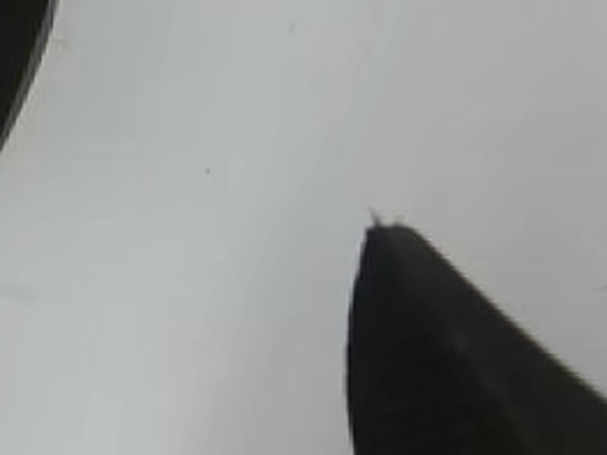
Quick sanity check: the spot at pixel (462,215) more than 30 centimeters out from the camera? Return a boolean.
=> True
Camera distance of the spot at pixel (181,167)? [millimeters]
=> 437
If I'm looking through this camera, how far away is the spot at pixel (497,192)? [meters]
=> 0.437
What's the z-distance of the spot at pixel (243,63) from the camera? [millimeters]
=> 447
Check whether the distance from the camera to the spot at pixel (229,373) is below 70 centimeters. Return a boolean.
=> True
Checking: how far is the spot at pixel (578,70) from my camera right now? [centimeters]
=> 44.8
